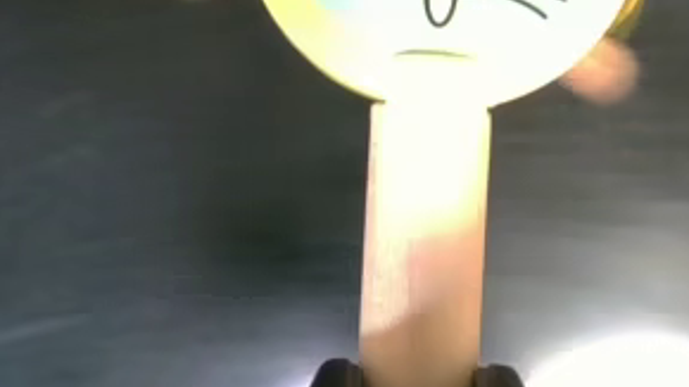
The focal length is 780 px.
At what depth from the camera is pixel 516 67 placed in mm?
88

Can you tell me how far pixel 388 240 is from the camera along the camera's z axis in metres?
0.091

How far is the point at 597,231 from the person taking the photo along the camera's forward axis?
0.207 meters

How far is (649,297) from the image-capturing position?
8.12 inches

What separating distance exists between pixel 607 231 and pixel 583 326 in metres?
0.026

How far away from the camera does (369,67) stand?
0.293 ft

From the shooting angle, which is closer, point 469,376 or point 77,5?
point 469,376

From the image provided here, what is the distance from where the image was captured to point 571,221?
20.8 centimetres

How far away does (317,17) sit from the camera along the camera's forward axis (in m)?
0.089

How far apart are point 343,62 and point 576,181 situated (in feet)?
0.441

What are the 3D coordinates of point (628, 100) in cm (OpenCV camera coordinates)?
(7.9, -2.6, 20.8)

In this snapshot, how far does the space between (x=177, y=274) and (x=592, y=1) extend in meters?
0.152

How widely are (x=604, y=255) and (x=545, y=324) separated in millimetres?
25

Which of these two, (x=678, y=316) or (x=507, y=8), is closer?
(x=507, y=8)

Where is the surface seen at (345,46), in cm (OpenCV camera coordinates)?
(0.0, -1.7, 8.9)

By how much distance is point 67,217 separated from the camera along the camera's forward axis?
21.6cm

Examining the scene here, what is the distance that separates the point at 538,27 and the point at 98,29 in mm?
159

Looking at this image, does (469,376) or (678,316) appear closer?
(469,376)

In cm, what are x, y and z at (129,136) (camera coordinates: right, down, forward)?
(-5.7, -1.6, 21.6)

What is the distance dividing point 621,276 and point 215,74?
123mm

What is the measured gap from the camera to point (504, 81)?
0.290 ft
